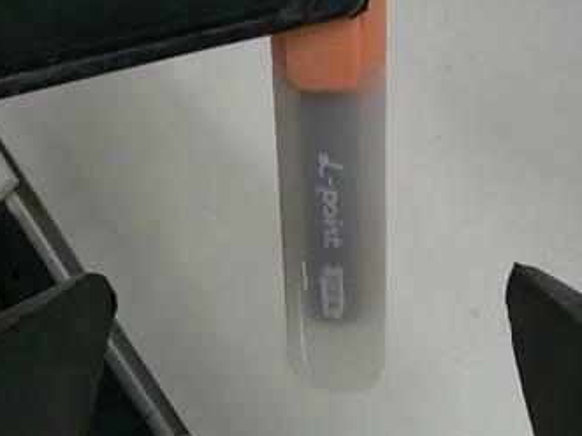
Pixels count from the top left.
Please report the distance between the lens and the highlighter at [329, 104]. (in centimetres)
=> 14.1 centimetres
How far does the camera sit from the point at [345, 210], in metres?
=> 0.150 metres
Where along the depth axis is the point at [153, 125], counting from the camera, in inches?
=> 17.4 inches
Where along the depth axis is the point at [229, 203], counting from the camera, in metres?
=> 0.412 metres
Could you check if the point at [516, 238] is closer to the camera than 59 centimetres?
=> yes
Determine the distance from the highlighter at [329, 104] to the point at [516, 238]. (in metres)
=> 0.232 metres
